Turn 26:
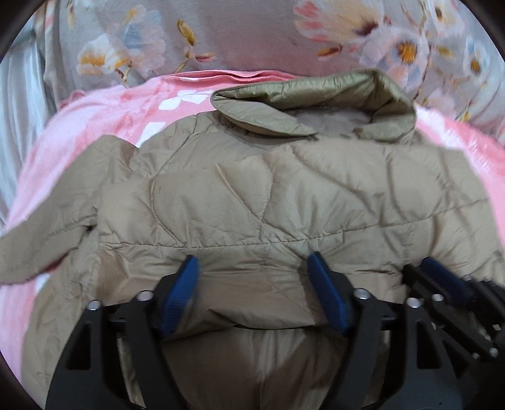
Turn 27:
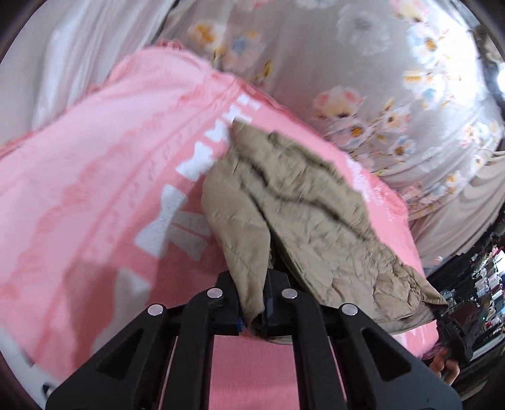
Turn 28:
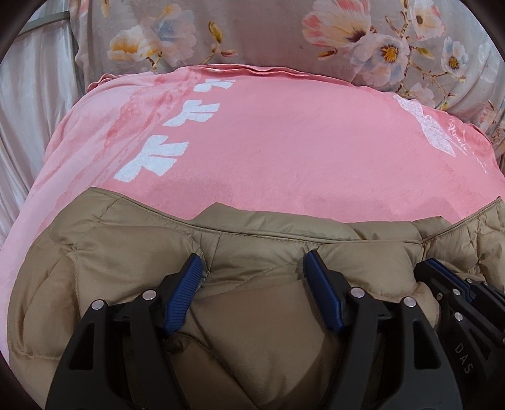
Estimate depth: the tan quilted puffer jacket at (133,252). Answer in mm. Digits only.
104
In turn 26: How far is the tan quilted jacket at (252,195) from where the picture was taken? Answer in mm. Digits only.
133
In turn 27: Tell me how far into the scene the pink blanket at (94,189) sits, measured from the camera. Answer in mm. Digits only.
203
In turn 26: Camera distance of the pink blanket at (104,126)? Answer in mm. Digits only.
260
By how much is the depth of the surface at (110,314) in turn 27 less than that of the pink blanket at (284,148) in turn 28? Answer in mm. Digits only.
119
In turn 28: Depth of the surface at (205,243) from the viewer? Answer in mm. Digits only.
127
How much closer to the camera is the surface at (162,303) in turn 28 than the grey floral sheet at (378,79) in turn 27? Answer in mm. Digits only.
447
